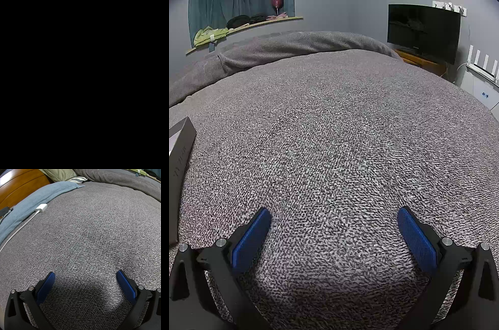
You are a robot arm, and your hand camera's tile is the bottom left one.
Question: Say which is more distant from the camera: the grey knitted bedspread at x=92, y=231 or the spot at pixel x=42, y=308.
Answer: grey knitted bedspread at x=92, y=231

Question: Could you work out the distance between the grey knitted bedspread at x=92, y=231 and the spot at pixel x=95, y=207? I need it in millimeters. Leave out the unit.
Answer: 96

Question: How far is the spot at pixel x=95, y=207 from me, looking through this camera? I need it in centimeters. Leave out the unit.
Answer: 18.4

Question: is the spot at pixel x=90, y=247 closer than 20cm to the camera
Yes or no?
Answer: Yes.

